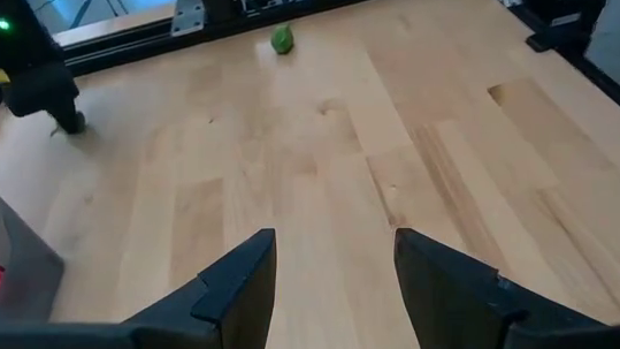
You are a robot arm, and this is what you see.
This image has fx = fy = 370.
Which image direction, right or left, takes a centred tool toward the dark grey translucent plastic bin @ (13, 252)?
left
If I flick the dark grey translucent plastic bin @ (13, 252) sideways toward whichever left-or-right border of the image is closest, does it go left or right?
left
